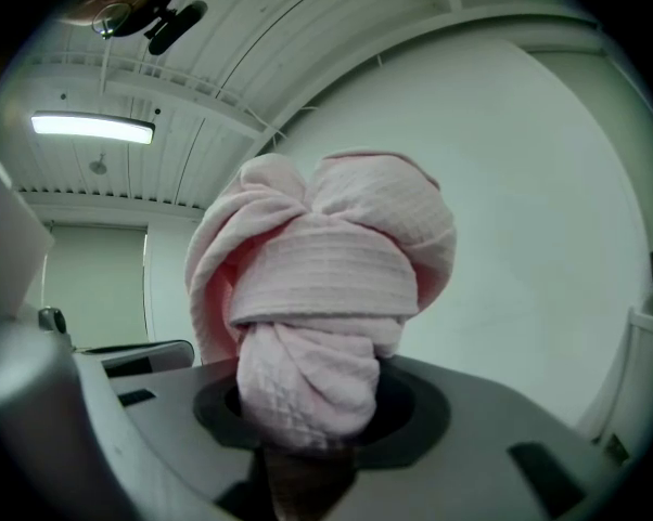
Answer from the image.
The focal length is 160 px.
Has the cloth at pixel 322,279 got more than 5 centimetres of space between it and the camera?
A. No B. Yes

B

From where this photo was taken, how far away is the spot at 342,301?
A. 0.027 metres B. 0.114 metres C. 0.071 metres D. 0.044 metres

C

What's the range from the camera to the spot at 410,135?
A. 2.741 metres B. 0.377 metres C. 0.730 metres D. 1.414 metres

C

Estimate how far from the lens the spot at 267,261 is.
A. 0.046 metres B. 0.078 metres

B

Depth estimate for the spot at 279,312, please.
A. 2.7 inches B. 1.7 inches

A

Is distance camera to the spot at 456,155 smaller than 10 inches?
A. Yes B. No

B

